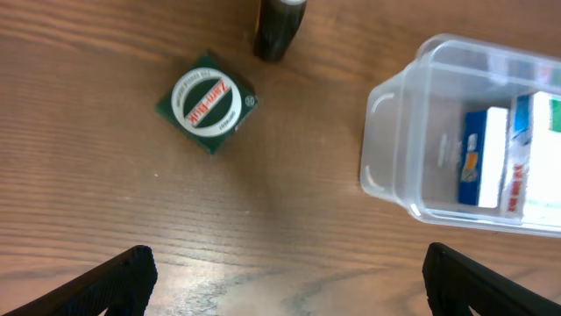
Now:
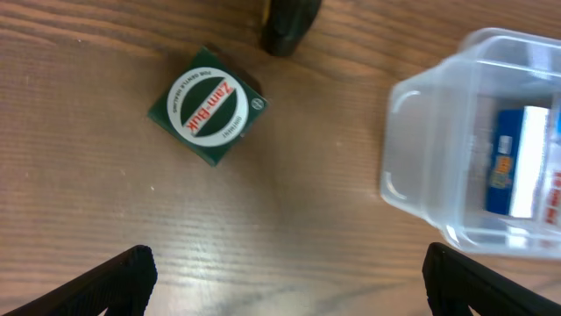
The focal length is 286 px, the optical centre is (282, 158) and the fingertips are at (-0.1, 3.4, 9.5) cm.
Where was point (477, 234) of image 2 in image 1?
[442, 213]
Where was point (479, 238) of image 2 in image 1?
[443, 214]
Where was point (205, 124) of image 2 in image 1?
[204, 117]
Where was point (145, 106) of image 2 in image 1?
[153, 102]
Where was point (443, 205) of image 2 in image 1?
[406, 185]
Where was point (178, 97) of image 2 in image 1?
[181, 94]
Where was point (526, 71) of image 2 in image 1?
[480, 76]
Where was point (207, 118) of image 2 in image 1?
[206, 112]
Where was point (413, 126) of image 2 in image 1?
[388, 126]
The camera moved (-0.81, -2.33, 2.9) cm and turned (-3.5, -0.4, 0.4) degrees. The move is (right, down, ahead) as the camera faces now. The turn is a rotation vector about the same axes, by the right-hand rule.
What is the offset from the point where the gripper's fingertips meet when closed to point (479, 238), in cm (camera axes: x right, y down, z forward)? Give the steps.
In image 1: (443, 214)
Lens distortion: small
Corrected for the turn = (443, 214) rotated by (3.5, 0.4, -0.4) degrees = (444, 195)
Parallax in y = 195 - 238 = -43 px
Pixels from centre = 195 - 158 = 37 px
Depth = (focal length × move down - pixels from centre × move ahead) / parallax = (286 × (-2.33) - 37 × 2.9) / (-43) = (-666.38 - 107.3) / (-43) = -773.68 / (-43) = 18.0 cm
Right of the camera = (x - centre x) × depth / focal length = (479 - 282) × 18.0 / 286 = 12.4 cm
Down from the camera = (y - centre y) × depth / focal length = (238 - 158) × 18.0 / 286 = 5.0 cm
Offset = (right, down, depth) - fingertips = (12.4, 5.0, 18.0) - (-0.1, 3.4, 9.5) = (12.5, 1.6, 8.5) cm
Between the fingers? no
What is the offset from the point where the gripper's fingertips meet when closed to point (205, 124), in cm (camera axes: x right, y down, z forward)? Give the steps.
In image 1: (204, 117)
Lens distortion: small
Corrected for the turn = (204, 117) rotated by (3.5, 0.4, -0.4) degrees = (205, 100)
Parallax in y = 100 - 124 = -24 px
Pixels from centre = 100 - 158 = -58 px
Depth = (focal length × move down - pixels from centre × move ahead) / parallax = (286 × (-2.33) - (-58) × 2.9) / (-24) = (-666.38 - (-168.2)) / (-24) = -498.18 / (-24) = 20.8 cm
Right of the camera = (x - centre x) × depth / focal length = (205 - 282) × 20.8 / 286 = -5.6 cm
Down from the camera = (y - centre y) × depth / focal length = (124 - 158) × 20.8 / 286 = -2.5 cm
Offset = (right, down, depth) - fingertips = (-5.6, -2.5, 20.8) - (-0.1, 3.4, 9.5) = (-5.5, -5.9, 11.3) cm
Between the fingers? no
